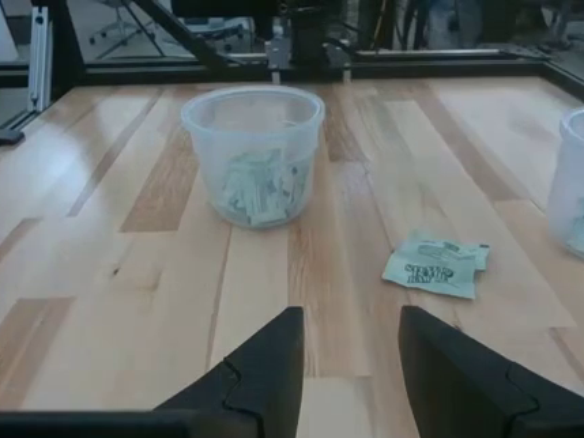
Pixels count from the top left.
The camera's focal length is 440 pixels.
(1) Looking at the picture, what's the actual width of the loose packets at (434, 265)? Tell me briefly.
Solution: Somewhere near 2.4 inches.
